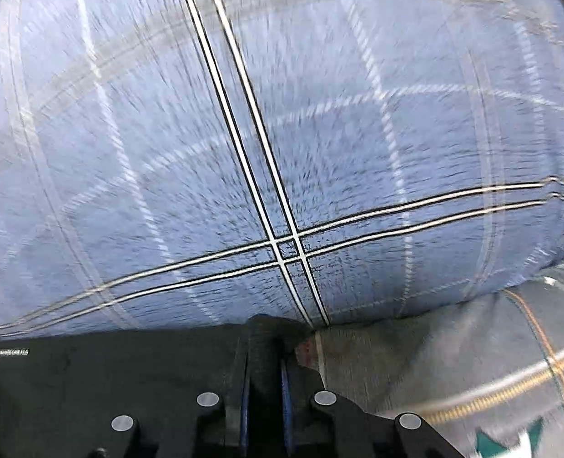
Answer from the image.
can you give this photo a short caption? a black gripper up against some fabrics
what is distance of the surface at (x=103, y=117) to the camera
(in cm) Approx. 17.1 cm.
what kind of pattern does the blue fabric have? plaid, with crossing light and dark lines
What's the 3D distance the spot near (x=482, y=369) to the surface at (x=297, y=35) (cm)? Approx. 30.7 cm.
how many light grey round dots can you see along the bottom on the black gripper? four
